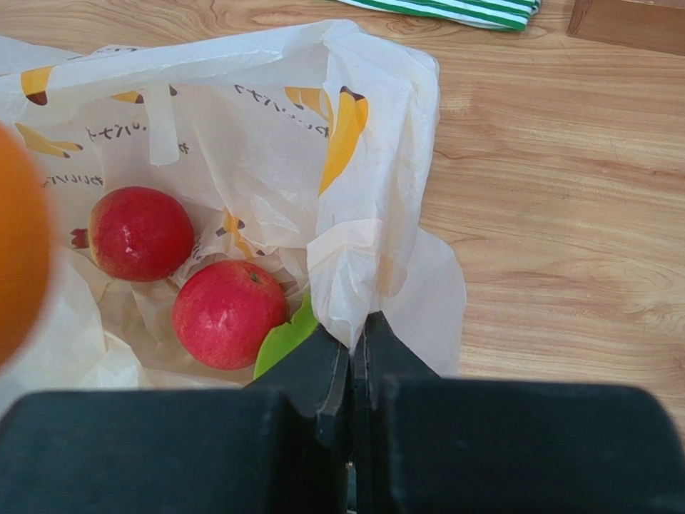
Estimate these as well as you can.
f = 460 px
<question>How far back from the lens is pixel (501,447)?</question>
<answer>1.2 inches.</answer>
<question>I wonder if pixel (237,437) is further away from the camera than pixel (649,141).</question>
<answer>No.</answer>
<question>Pixel (404,158) and pixel (511,248): which is further from the camera?</question>
<answer>Pixel (511,248).</answer>
<question>From where this photo was taken, how far away is pixel (647,298)?</question>
<answer>12.8 inches.</answer>
